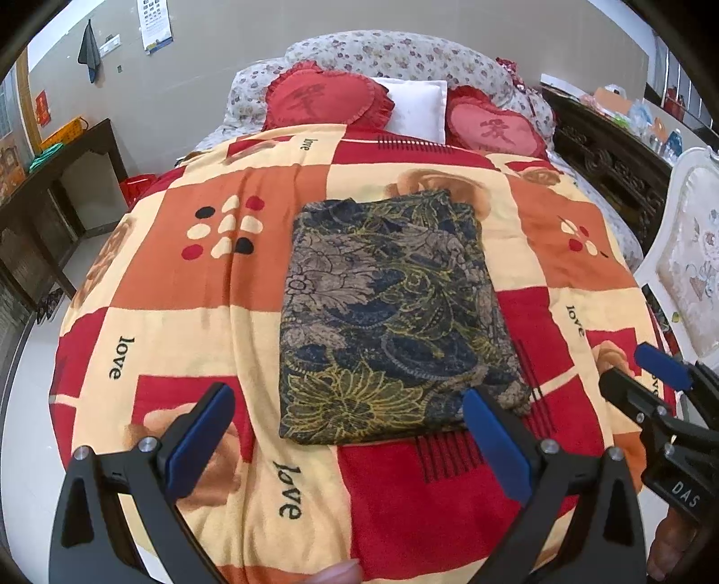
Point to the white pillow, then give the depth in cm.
[417, 107], 68.6cm
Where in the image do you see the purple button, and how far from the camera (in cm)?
not in view
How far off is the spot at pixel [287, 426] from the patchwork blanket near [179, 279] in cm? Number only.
23.4
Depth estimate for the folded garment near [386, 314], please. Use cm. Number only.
24.7
